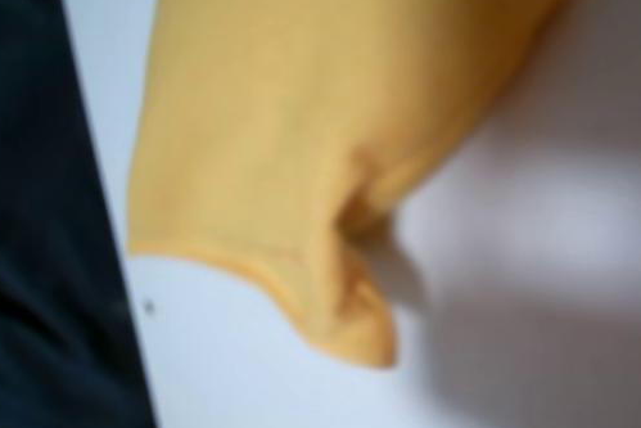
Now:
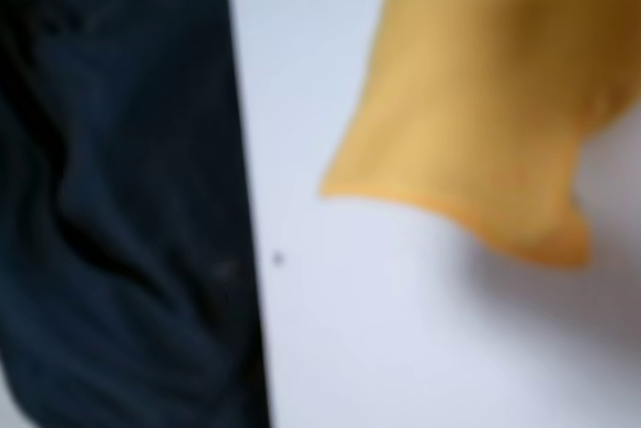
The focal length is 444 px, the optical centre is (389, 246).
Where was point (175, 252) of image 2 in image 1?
[65, 290]
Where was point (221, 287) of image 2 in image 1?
[123, 326]
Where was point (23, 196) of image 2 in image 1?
out of view
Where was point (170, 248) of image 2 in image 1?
[58, 286]
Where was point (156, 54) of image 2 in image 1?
[20, 74]
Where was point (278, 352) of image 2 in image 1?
[164, 410]
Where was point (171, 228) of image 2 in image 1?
[57, 264]
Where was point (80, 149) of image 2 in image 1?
out of view
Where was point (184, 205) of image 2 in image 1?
[69, 238]
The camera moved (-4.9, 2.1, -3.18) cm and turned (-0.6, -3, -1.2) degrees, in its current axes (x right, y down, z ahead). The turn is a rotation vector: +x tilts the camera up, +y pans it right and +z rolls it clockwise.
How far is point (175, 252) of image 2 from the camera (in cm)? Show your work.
In image 1: (65, 290)
Lens distortion: small
Corrected for the turn = (65, 290) rotated by (0.6, 3, 1.2) degrees = (99, 278)
Parallax in x = 99 - 175 = -76 px
Pixels from centre = 99 - 389 = -290 px
Depth = (focal length · move right - pixels from centre · move ahead) / parallax = (444 · (-4.9) - (-290) · (-3.18)) / (-76) = (-2175.6 - 922.2) / (-76) = -3097.8 / (-76) = 40.8 cm
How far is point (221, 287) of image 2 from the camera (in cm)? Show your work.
In image 1: (123, 326)
Lens distortion: small
Corrected for the turn = (123, 326) rotated by (0.6, 3, 1.2) degrees = (153, 314)
Parallax in x = 153 - 221 = -68 px
Pixels from centre = 153 - 389 = -236 px
Depth = (focal length · move right - pixels from centre · move ahead) / parallax = (444 · (-4.9) - (-236) · (-3.18)) / (-68) = (-2175.6 - 750.48) / (-68) = -2926.08 / (-68) = 43.0 cm
